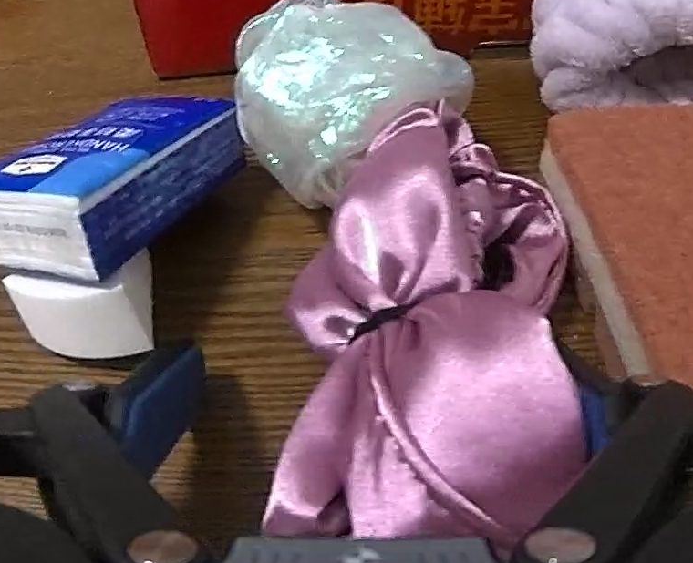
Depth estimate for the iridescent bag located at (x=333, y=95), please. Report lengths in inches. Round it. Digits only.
7

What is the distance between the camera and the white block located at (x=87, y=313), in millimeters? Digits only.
158

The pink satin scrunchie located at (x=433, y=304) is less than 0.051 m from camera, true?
no

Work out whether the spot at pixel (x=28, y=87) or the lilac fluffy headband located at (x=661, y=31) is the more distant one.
spot at pixel (x=28, y=87)

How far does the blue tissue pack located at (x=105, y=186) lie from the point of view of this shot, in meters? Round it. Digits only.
0.15

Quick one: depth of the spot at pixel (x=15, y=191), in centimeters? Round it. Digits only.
15

